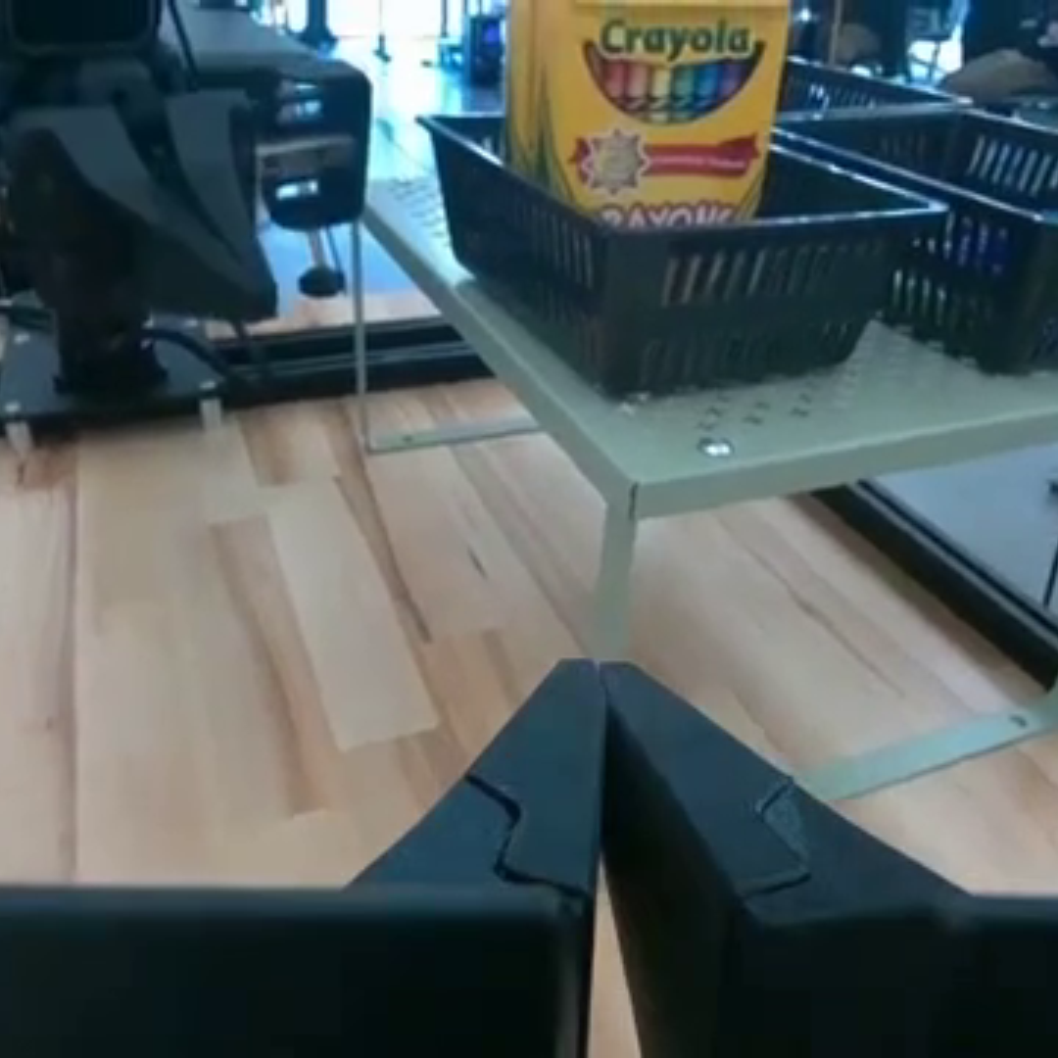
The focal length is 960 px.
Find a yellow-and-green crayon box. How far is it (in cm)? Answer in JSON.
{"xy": [642, 74], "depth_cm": 28.2}
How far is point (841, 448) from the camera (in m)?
0.260
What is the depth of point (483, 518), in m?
0.505
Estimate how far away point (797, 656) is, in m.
0.420
